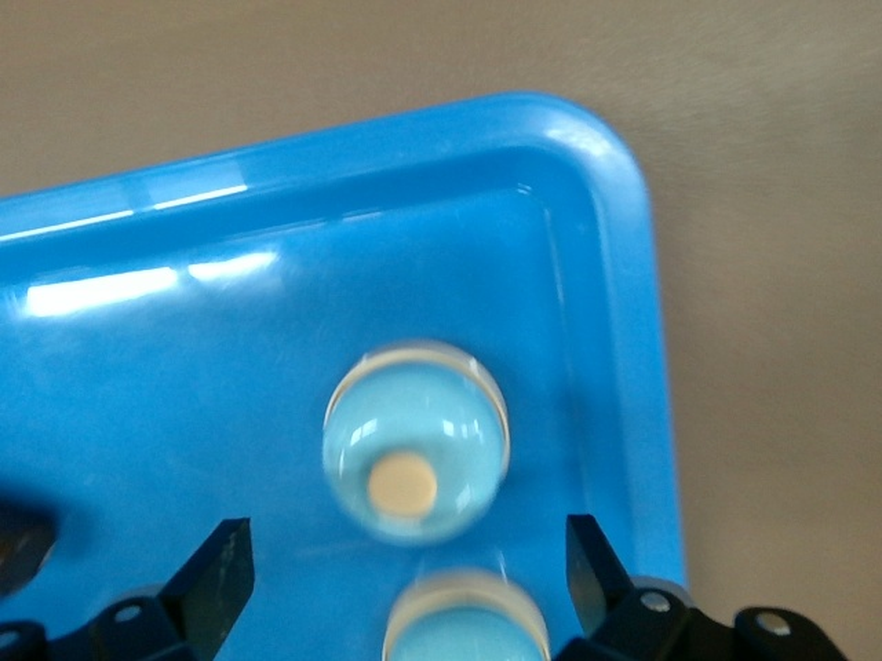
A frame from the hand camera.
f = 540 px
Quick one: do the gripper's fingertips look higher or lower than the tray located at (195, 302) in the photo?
In the photo, the gripper's fingertips appear lower than the tray located at (195, 302).
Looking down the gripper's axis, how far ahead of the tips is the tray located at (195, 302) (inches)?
Estimated 1.5 in.
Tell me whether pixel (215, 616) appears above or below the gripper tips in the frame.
In the frame, pixel (215, 616) is below the gripper tips.
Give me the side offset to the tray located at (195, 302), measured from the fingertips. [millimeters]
That's 79 mm left.
